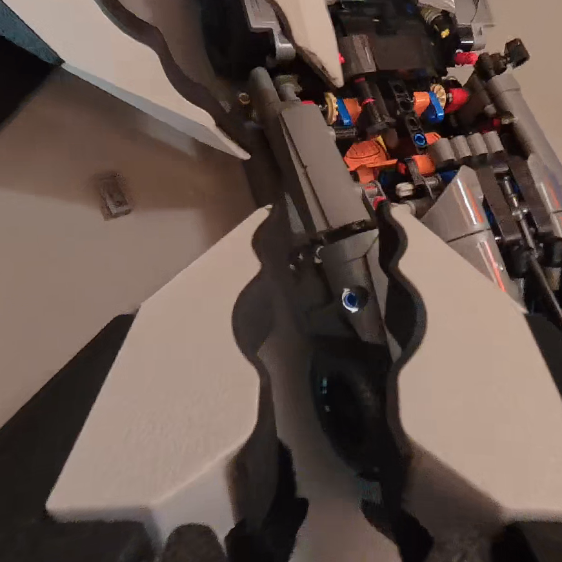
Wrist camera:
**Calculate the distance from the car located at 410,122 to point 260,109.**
~6.2 cm

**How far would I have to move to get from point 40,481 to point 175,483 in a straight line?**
~1.7 cm

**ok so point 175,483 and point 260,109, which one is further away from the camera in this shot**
point 260,109

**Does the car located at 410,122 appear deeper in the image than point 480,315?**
yes

